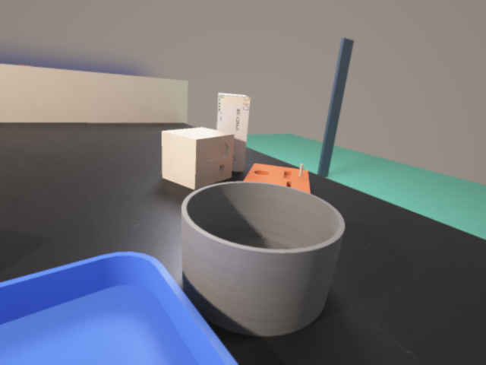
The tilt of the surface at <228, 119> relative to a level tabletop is 90 degrees.
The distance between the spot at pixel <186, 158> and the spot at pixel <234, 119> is 0.120 metres.
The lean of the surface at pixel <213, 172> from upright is 0 degrees.
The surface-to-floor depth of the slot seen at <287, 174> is 0.006 metres.
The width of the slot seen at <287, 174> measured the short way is 0.011 metres.
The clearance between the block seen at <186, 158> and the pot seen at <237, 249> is 0.138 metres.
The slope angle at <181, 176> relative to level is 90 degrees.
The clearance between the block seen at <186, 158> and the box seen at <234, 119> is 0.007 metres.
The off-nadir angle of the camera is 71 degrees.
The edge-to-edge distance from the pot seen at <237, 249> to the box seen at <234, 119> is 0.225 metres.
